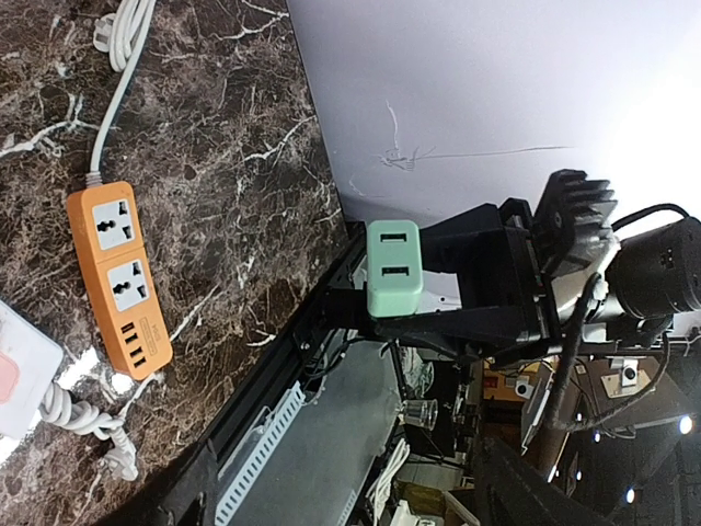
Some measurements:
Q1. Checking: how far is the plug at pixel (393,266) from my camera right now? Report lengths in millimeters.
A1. That's 177 millimeters.

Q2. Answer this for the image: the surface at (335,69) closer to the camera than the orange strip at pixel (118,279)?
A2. no

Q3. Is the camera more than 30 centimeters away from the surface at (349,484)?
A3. yes

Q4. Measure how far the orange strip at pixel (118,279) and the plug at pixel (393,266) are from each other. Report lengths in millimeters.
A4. Just about 212 millimeters.

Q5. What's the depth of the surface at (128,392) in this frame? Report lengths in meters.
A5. I'd say 0.288 meters.

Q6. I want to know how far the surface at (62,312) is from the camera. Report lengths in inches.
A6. Its depth is about 9.3 inches.

